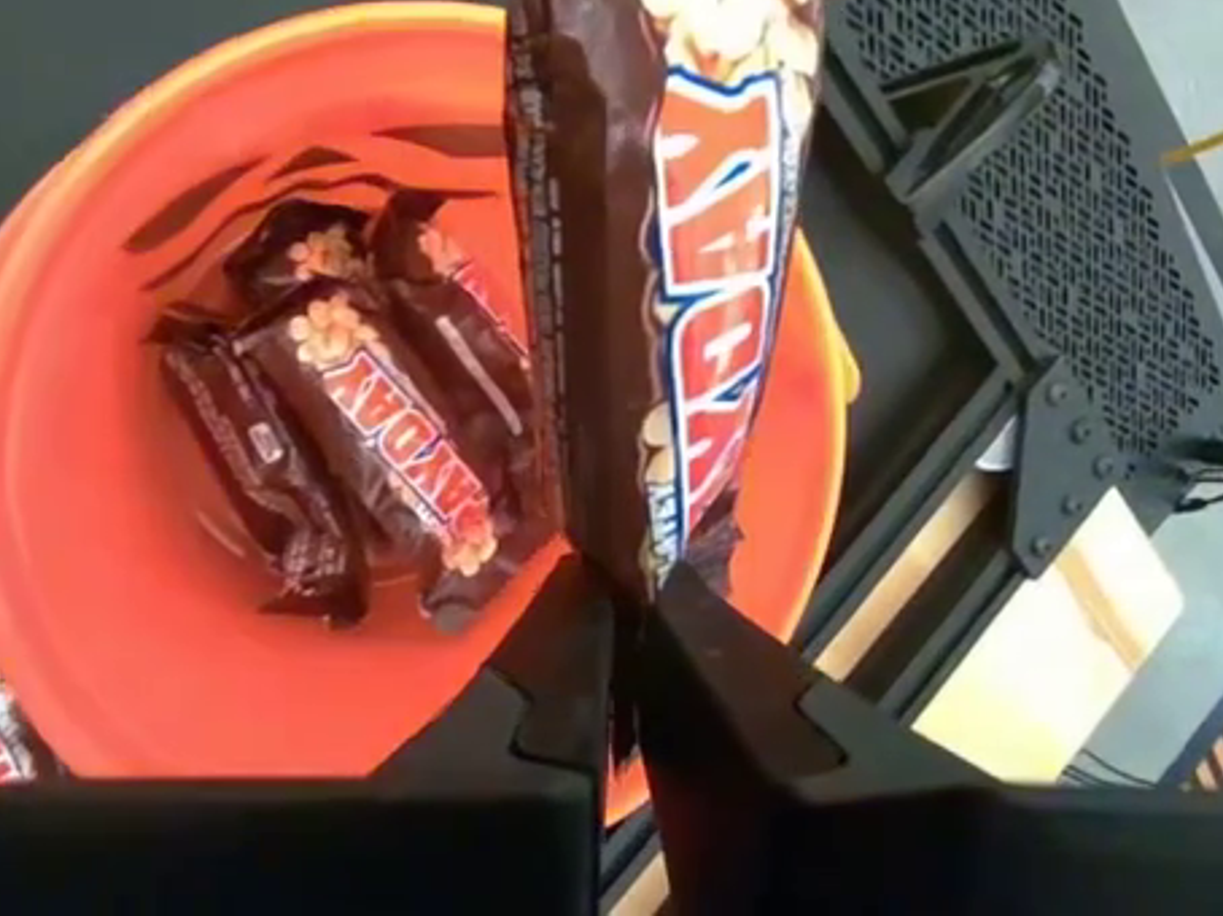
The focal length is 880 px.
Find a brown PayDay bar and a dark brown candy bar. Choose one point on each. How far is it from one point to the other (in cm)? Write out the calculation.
Brown PayDay bar: pixel (416, 462), depth: about 20.5 cm
Dark brown candy bar: pixel (289, 507), depth: about 21.2 cm
Offset across the image: about 3.4 cm
Depth offset = 21.2 - 20.5 = 0.7 cm
Straight-line distance = sqrt(offset across the image^2 + depth offset^2) = sqrt(3.4^2 + 0.7^2) = 3.5 cm
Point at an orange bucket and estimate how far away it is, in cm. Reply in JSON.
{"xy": [176, 685], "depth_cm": 16.2}
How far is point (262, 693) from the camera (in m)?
0.18
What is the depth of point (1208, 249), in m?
1.60
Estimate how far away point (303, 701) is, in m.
0.18
